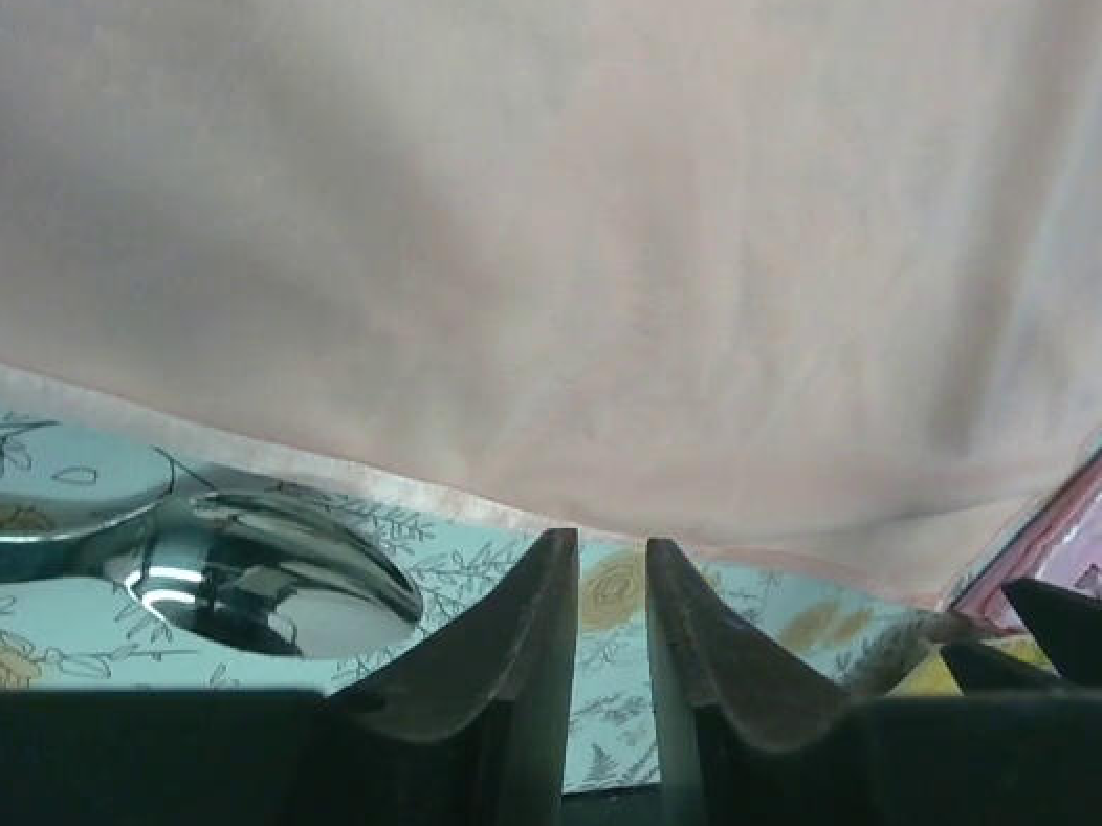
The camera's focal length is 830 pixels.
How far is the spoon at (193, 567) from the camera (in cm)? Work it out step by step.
Physical size ≈ 2.7 cm
Opposite edges: (179, 625), (212, 493)
Size in the image = √((212 - 179)² + (625 - 493)²) = 136 px
Depth = focal length × physical size / size in the image = 830 × 2.7 / 136 = 16.5 cm
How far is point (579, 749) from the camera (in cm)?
34.1
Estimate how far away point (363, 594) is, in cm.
18.2
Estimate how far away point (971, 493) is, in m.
0.390
